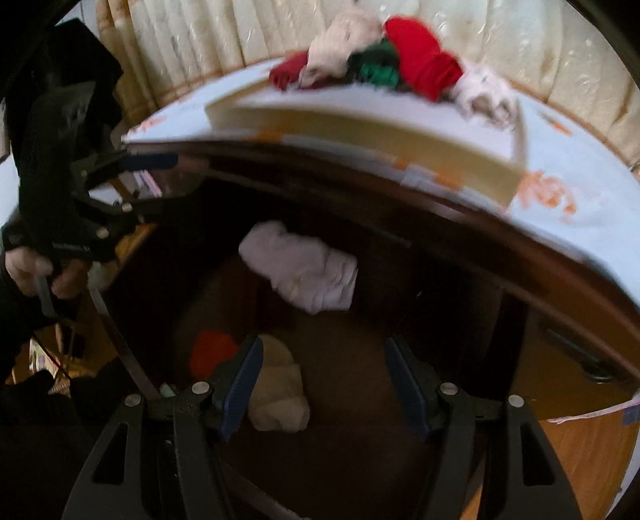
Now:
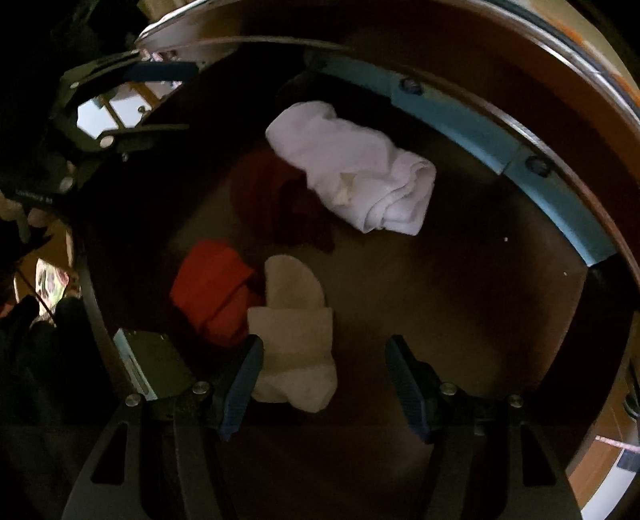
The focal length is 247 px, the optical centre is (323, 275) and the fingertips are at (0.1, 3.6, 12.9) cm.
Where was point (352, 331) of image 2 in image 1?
[316, 377]
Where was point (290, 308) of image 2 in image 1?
[270, 366]
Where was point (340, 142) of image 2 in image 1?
[290, 252]
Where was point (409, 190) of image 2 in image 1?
[339, 279]
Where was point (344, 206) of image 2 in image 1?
[297, 299]
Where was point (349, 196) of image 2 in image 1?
[299, 291]
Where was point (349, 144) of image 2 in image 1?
[296, 253]
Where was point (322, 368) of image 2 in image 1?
[298, 398]
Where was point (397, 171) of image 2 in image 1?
[329, 268]
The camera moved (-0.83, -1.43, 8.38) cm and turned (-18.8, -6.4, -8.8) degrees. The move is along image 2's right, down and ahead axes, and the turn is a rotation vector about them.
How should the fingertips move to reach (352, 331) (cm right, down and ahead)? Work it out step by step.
Same point in image 1: (316, 377)
Lens distortion: too large to triangulate
Estimated depth ≈ 14.9 cm
Right of the camera = (x - centre x) · depth / focal length = (352 - 323) · 14.9 / 247 = 1.7 cm
Down from the camera = (y - centre y) · depth / focal length = (331 - 275) · 14.9 / 247 = 3.4 cm
From the fingertips = (right, down, depth) - fingertips = (1.7, 3.4, 14.9) - (0.1, 3.6, 12.9) = (1.6, -0.2, 2.0) cm
Is that point where the fingertips would close? no
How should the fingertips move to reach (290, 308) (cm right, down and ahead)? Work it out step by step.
Same point in image 1: (270, 366)
Lens distortion: too large to triangulate
Estimated depth ≈ 14.0 cm
Right of the camera = (x - centre x) · depth / focal length = (290 - 323) · 14.0 / 247 = -1.9 cm
Down from the camera = (y - centre y) · depth / focal length = (308 - 275) · 14.0 / 247 = 1.9 cm
From the fingertips = (right, down, depth) - fingertips = (-1.9, 1.9, 14.0) - (0.1, 3.6, 12.9) = (-2.0, -1.7, 1.1) cm
Is that point where the fingertips would close? maybe
